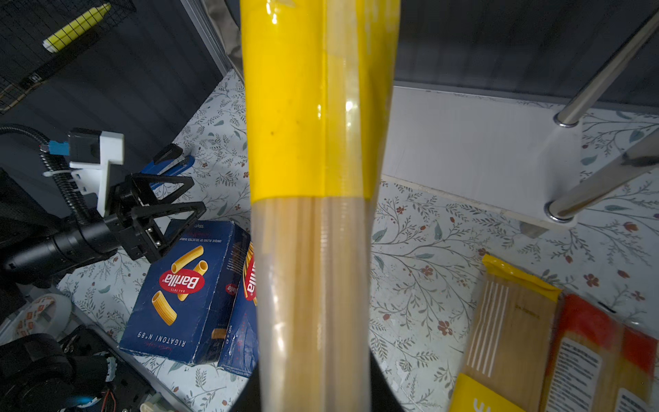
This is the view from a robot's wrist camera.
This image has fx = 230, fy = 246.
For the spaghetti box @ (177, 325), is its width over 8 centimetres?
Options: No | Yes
Yes
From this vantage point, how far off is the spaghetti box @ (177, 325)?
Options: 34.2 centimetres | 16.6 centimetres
34.2 centimetres
